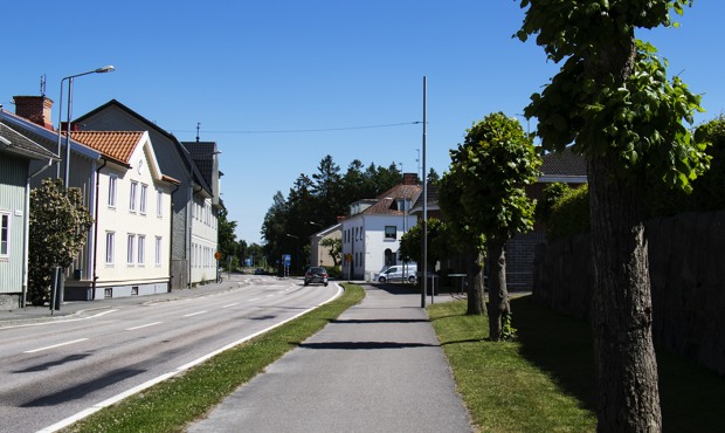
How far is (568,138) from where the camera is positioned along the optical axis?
5.34 metres

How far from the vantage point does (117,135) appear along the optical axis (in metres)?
38.5

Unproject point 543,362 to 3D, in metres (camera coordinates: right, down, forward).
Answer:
(2.78, 2.24, 11.01)

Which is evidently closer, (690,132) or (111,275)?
(690,132)

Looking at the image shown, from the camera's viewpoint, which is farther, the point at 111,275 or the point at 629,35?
the point at 111,275

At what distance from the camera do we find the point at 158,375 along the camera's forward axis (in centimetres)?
1057

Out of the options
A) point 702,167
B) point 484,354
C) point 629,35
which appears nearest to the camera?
point 629,35

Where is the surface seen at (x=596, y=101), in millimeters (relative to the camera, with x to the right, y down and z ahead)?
(1563, -768, 4762)

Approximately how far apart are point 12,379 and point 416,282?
4707 centimetres

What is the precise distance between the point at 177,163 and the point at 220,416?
4496 centimetres

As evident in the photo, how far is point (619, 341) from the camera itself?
4.67 meters

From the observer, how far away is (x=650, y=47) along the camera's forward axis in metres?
5.55

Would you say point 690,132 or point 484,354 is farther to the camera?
point 484,354

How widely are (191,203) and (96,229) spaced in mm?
17075

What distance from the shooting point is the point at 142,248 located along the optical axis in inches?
1555

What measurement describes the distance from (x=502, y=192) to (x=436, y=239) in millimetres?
30670

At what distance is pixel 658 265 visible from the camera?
11227 mm

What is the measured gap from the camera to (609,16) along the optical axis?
476 centimetres

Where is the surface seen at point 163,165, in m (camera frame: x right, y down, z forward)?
(-13.98, -3.57, 50.09)

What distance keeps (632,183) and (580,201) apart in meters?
13.8

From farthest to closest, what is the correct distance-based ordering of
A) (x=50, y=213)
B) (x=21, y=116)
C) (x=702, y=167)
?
1. (x=21, y=116)
2. (x=50, y=213)
3. (x=702, y=167)

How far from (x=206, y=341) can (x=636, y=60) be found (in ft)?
40.4

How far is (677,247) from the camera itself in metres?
10.5
